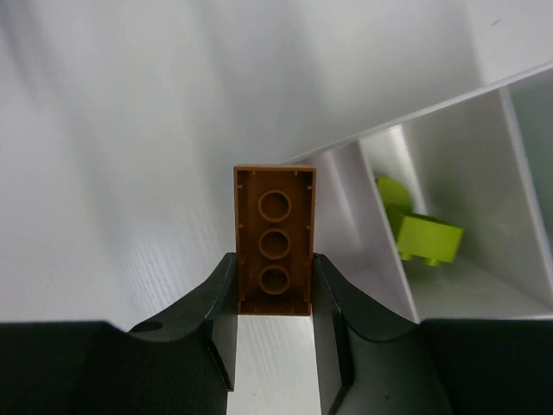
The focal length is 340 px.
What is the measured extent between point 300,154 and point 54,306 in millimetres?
215

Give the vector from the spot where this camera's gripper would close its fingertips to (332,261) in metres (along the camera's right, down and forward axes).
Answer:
(0.038, 0.014, 0.095)

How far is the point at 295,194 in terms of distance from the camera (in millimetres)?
133

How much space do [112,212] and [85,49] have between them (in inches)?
4.38

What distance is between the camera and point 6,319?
25.4cm

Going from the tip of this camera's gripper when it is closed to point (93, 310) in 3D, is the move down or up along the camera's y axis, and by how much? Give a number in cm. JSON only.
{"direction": "down", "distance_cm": 5.3}

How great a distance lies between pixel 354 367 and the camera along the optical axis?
6.7 cm

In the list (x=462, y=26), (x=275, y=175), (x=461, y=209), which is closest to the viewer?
(x=275, y=175)

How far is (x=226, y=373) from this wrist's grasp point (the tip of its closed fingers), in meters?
0.058

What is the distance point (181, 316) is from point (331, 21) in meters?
0.215

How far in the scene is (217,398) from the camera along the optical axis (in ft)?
0.287

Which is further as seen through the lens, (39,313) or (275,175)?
(39,313)

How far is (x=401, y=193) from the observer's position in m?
0.202

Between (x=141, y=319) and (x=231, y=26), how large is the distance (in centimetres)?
21.8

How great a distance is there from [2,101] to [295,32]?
0.207 meters

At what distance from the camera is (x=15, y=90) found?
0.231 metres

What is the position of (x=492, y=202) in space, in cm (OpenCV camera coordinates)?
(9.6, -0.4, 15.4)

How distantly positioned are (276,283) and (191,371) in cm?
7.6

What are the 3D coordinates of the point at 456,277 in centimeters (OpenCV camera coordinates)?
(9.5, 3.6, 18.4)

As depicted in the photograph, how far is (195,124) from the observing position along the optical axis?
233 millimetres

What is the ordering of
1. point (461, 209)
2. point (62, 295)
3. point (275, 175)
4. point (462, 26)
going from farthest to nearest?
1. point (62, 295)
2. point (462, 26)
3. point (461, 209)
4. point (275, 175)

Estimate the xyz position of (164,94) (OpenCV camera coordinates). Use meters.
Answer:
(-0.080, -0.080, 0.230)

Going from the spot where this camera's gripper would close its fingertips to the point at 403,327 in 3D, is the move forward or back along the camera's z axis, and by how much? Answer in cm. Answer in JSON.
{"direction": "back", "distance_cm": 7.9}

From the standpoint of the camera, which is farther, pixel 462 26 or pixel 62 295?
pixel 62 295

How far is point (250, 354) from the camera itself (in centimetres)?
25.7

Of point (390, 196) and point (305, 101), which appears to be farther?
point (305, 101)

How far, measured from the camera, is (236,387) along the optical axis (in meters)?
0.261
